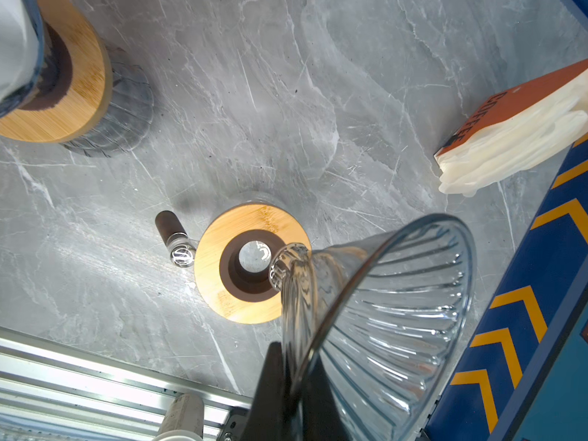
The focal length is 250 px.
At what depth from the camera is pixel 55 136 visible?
0.181 metres

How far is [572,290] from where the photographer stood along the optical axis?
0.392 meters

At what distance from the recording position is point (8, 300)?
0.293m

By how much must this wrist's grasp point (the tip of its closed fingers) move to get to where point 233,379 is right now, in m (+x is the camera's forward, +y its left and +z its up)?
(0.270, 0.088, -0.166)

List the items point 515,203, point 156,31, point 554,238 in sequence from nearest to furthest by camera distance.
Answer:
point 156,31, point 515,203, point 554,238

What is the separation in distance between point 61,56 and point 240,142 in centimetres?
16.6

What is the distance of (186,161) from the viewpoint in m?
0.300

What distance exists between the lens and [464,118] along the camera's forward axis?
358mm

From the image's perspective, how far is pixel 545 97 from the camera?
9.85 inches

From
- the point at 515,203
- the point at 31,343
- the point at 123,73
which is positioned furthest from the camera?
the point at 515,203

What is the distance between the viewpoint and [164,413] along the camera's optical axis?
1.175 ft

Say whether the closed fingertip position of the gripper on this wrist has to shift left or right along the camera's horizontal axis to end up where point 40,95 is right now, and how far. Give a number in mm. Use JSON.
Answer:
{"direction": "left", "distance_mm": 176}

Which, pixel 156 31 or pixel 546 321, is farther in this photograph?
pixel 546 321

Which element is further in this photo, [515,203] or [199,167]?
[515,203]

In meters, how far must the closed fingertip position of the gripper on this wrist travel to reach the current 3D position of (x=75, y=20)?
0.245

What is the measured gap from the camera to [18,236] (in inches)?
11.14

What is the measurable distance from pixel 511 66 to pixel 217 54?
0.422m

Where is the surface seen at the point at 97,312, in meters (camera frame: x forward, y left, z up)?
(0.314, 0.242, -0.106)

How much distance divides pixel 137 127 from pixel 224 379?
32.6 cm

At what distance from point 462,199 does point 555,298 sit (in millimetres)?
231

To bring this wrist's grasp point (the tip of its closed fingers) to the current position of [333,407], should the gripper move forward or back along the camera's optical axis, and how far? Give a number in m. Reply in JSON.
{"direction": "back", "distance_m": 0.031}

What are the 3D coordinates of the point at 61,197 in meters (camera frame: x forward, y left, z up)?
(0.283, 0.261, 0.025)

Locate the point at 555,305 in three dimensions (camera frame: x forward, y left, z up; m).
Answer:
(0.404, -0.433, -0.131)

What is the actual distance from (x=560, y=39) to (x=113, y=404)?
2.677 feet

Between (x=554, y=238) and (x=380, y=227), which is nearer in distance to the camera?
(x=380, y=227)

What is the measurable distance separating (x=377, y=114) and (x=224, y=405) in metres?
0.447

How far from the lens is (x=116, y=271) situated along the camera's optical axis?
0.309 meters
